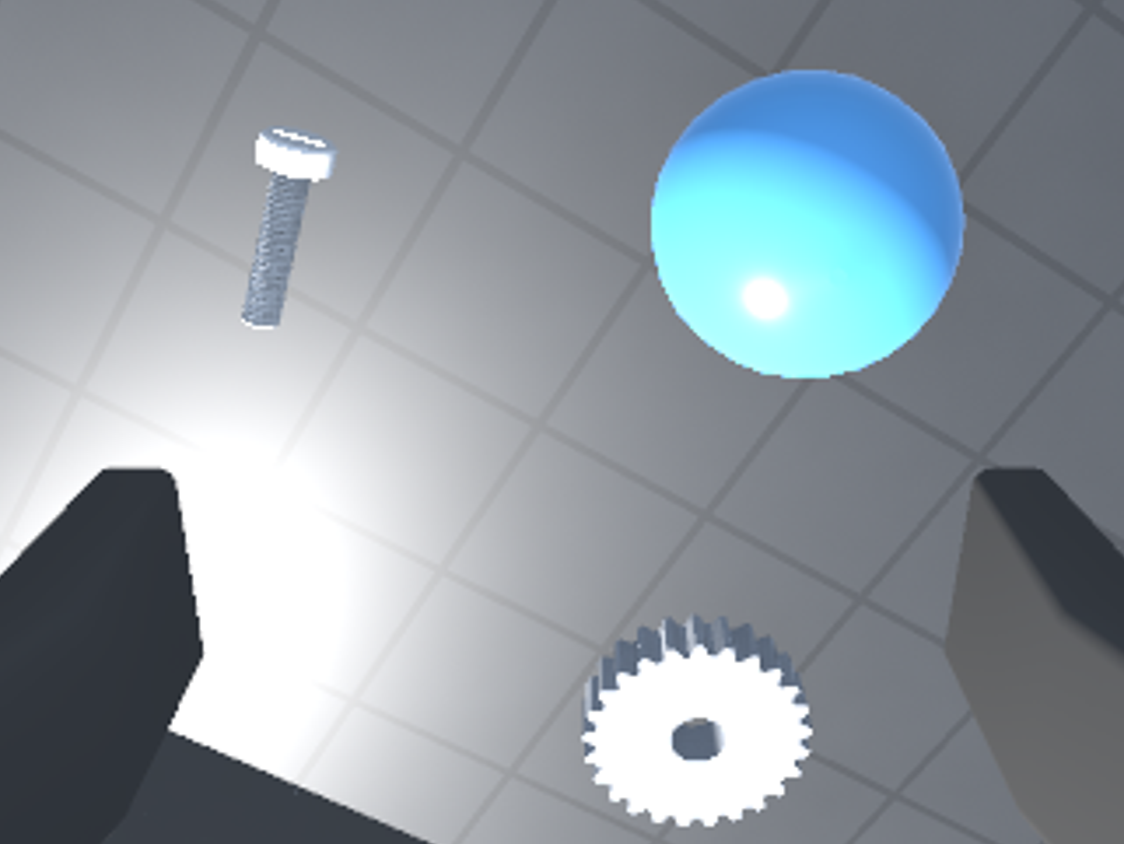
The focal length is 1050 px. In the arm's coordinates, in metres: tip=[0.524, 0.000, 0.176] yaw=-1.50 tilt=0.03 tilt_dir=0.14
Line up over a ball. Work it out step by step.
Ball: pixel (807, 222)
Where the gripper would land: (580, 205)
Error right in the image ≈ 0.037 m
Error up in the image ≈ 0.013 m
Image right, in the arm's axes = (cos(yaw), sin(yaw)) = (cos(-1.50), sin(-1.50)) = (0.071, -0.997)
Image up, in the arm's axes = (-sin(yaw), cos(yaw)) = (0.997, 0.071)
Move = error right × image right + error up × image up = 0.037 × (0.071, -0.997) + 0.013 × (0.997, 0.071) = (0.016, -0.036) m
New position = tip + move = (0.524, 0.000) + (0.016, -0.036) = (0.540, -0.036) m
Length of the move = √(0.016² + (-0.036)²) = 0.039 m
Already lined up (within 0.02 m)? 0.039 ≥ 0.02, so no
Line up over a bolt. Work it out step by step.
Bolt: pixel (285, 215)
Where the gripper would land: (580, 205)
Error right in the image ≈ -0.059 m
Error up in the image ≈ 0.001 m
Image right, in the arm's axes = (cos(yaw), sin(yaw)) = (cos(-1.50), sin(-1.50)) = (0.071, -0.997)
Image up, in the arm's axes = (-sin(yaw), cos(yaw)) = (0.997, 0.071)
Move = error right × image right + error up × image up = -0.059 × (0.071, -0.997) + 0.001 × (0.997, 0.071) = (-0.003, 0.059) m
New position = tip + move = (0.524, 0.000) + (-0.003, 0.059) = (0.521, 0.059) m
Length of the move = √((-0.003)² + 0.059²) = 0.059 m
Already lined up (within 0.02 m)? 0.059 ≥ 0.02, so no
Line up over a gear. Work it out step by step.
Gear: pixel (695, 754)
Where the gripper would land: (580, 205)
Error right in the image ≈ 0.029 m
Error up in the image ≈ -0.140 m
Image right, in the arm's axes = (cos(yaw), sin(yaw)) = (cos(-1.50), sin(-1.50)) = (0.071, -0.997)
Image up, in the arm's axes = (-sin(yaw), cos(yaw)) = (0.997, 0.071)
Move = error right × image right + error up × image up = 0.029 × (0.071, -0.997) + (-0.140) × (0.997, 0.071) = (-0.138, -0.039) m
New position = tip + move = (0.524, 0.000) + (-0.138, -0.039) = (0.386, -0.039) m
Length of the move = √((-0.138)² + (-0.039)²) = 0.143 m
Already lined up (within 0.02 m)? 0.143 ≥ 0.02, so no
